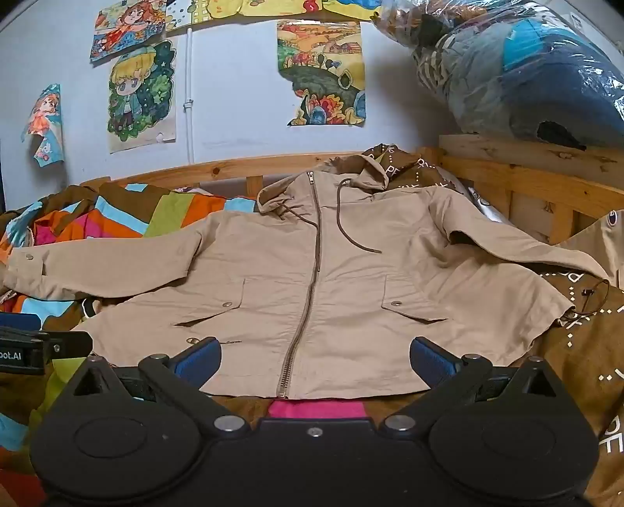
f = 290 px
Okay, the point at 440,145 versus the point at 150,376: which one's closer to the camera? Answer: the point at 150,376
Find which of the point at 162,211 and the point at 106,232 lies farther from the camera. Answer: the point at 162,211
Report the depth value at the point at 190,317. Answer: approximately 15 inches
